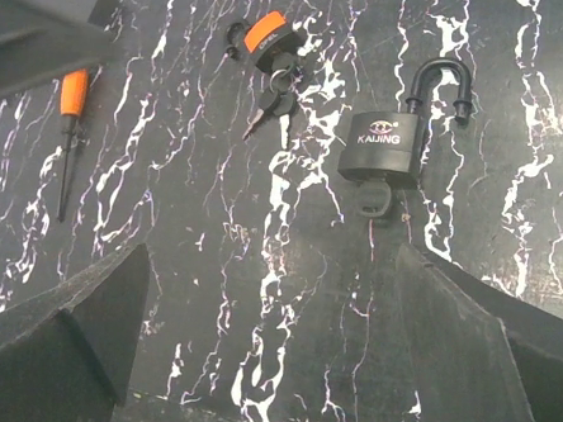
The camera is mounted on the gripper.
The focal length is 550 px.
From the camera, the spot at pixel (118,102) is more distant than the spot at pixel (561,131) by 24.7 cm.
Measured from the camera, the spot at pixel (502,387) is 8.0 cm away.
From the camera, the spot at pixel (212,281) is more distant than the spot at pixel (529,200) by 10.9 cm.
The orange-handled screwdriver @ (71,129) appears at a camera distance of 61.2 cm.
